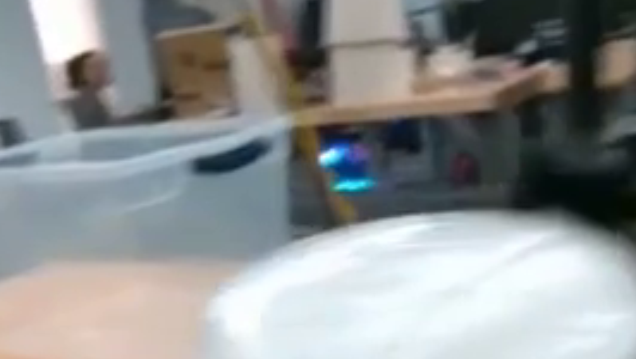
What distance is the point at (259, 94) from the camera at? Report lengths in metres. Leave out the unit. 2.360
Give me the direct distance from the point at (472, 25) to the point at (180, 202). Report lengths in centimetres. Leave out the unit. 519.0
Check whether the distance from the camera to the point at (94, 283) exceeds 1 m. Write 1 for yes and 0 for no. 0
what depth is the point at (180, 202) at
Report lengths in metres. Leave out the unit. 0.819
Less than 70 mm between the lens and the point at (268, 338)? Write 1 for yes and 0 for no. 0
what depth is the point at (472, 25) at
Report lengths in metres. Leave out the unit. 5.740
